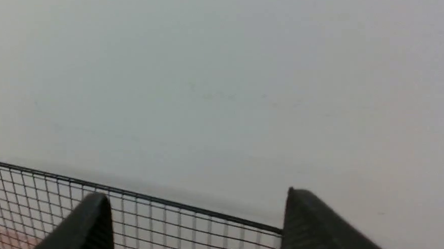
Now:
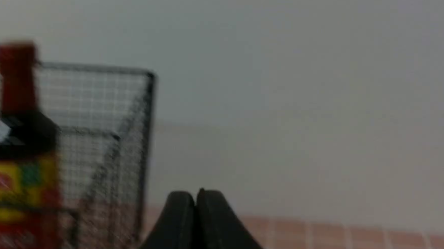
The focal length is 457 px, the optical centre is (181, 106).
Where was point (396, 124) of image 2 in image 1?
out of view
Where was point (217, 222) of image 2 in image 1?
on the gripper
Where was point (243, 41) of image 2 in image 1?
[379, 114]
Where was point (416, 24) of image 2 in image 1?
out of view
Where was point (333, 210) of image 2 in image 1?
out of view
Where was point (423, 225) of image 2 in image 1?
out of view
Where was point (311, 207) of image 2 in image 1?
out of view
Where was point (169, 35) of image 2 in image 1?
[268, 99]
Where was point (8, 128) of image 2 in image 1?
out of view
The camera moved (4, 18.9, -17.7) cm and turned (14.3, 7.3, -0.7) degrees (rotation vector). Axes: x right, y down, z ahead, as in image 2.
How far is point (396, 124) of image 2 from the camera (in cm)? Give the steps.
In image 1: out of view, so can't triangulate
Depth by eye ≈ 56.7 cm
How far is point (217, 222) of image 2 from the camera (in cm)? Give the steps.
In image 1: it moves with the camera, so can't triangulate
Depth by eye ≈ 9.7 cm
